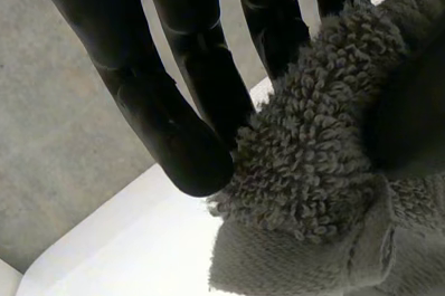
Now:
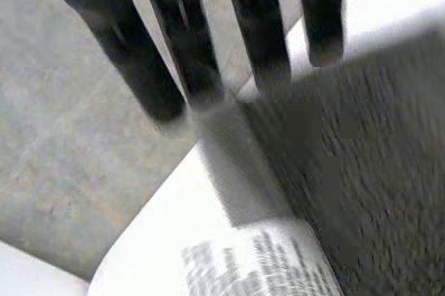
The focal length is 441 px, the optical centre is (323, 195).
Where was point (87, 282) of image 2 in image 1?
[21, 273]
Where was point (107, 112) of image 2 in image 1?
[70, 144]
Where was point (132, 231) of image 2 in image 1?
[69, 238]
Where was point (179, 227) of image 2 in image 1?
[111, 239]
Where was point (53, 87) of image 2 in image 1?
[32, 119]
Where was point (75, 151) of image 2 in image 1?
[37, 168]
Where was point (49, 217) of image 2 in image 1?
[1, 215]
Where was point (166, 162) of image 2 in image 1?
[108, 189]
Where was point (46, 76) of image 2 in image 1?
[29, 110]
